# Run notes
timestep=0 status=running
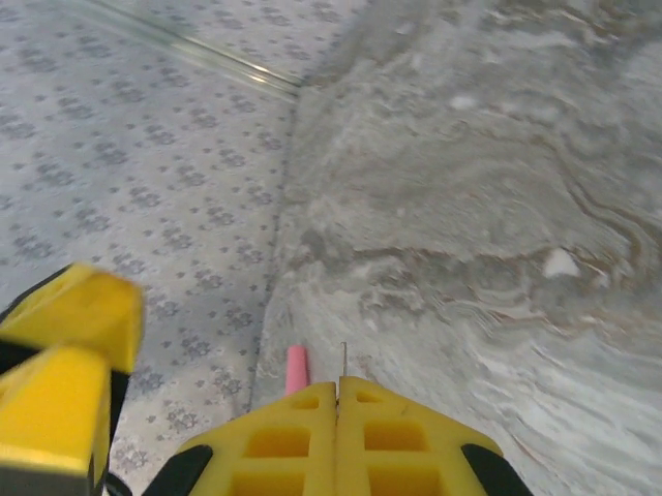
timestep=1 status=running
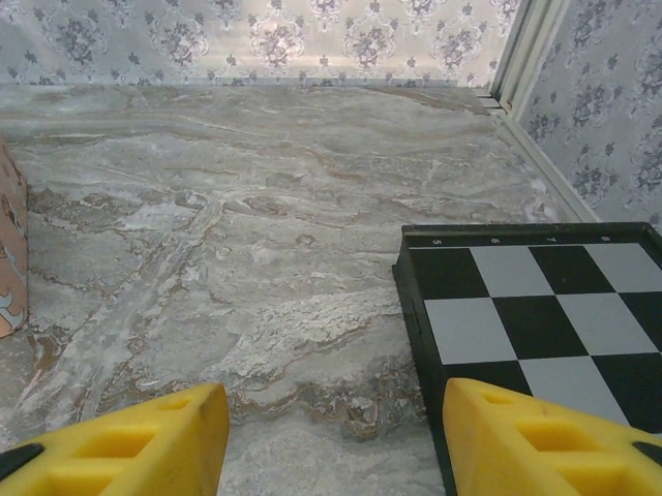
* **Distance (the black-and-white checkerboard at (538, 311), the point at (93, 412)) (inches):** 9.8
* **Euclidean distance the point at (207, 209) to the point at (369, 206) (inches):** 5.3
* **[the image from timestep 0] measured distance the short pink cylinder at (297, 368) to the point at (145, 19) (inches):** 25.5
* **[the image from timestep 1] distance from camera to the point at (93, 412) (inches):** 8.4
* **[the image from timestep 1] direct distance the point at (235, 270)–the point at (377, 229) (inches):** 4.5
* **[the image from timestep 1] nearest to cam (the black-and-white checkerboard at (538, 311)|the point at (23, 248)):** black-and-white checkerboard at (538, 311)
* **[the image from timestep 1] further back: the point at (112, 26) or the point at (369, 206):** point at (112, 26)
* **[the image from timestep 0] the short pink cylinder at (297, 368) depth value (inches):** 19.5
